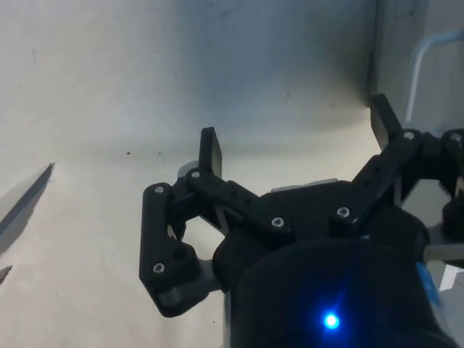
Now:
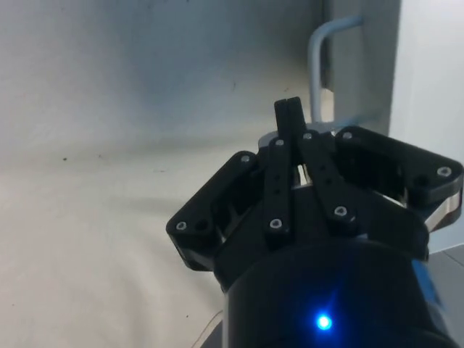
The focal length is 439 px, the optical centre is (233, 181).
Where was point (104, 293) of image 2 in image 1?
[140, 290]
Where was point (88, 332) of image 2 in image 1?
[119, 329]
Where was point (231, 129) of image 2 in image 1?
[279, 139]
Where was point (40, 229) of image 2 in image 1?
[93, 220]
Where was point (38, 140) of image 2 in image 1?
[106, 132]
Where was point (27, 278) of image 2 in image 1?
[73, 268]
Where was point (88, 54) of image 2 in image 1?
[164, 54]
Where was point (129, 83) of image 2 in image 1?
[195, 85]
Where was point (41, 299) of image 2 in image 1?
[82, 291]
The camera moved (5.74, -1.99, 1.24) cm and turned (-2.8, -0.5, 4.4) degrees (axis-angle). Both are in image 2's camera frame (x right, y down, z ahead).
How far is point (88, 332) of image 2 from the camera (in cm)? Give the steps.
Same point in image 1: (119, 329)
Lens distortion: small
Corrected for the turn = (119, 329) rotated by (2.8, 0.5, -4.4) degrees = (135, 313)
Parallax in x = 135 - 88 = 47 px
Pixels from centre = 135 - 233 = -98 px
Depth = (focal length × move right - pixels from centre × move ahead) / parallax = (439 × 5.74 - (-98) × 1.24) / 47 = (2519.86 - (-121.52)) / 47 = 2641.38 / 47 = 56.2 cm
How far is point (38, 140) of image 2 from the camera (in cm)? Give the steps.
Same point in image 1: (106, 132)
Lens distortion: small
Corrected for the turn = (106, 132) rotated by (2.8, 0.5, -4.4) degrees = (105, 120)
Parallax in x = 105 - 38 = 67 px
Pixels from centre = 105 - 233 = -128 px
Depth = (focal length × move right - pixels from centre × move ahead) / parallax = (439 × 5.74 - (-128) × 1.24) / 67 = (2519.86 - (-158.72)) / 67 = 2678.58 / 67 = 40.0 cm
